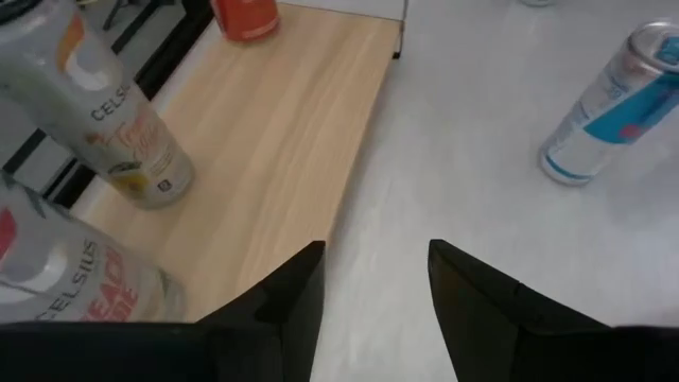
**Question:** Scanning this photo from bottom to top, which of the red can at 248,19 or the light wooden strip do you reach last?
**Answer:** The red can.

**Question:** Pushing the tall can at 65,77 from its left side in the image, would it travel toward the middle or the edge of the photo?
**Answer:** The middle.

**Question:** Hooking the tall can at 65,77 and towing it rightward across the picture would take it which way, toward the centre or away from the centre?
**Answer:** Toward the centre.

**Question:** Of the statements the tall can at 65,77 is nearer or the red can at 248,19 is nearer, regarding closeness to the lens, which one holds?
**Answer:** The tall can is nearer.

**Question:** Sorting the tall can at 65,77 and the red can at 248,19 by pixel row counted from the top, smallest first, which ends up first in the list: the tall can at 65,77 or the red can at 248,19?
**Answer:** The red can.

**Question:** Reading the camera's view from left to right, is the gripper reached before the light wooden strip?
**Answer:** No.

